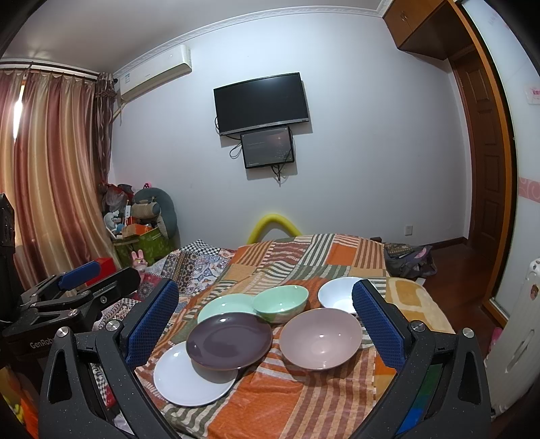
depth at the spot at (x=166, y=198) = 1.75 m
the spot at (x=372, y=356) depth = 0.28 m
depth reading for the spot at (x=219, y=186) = 1.74 m
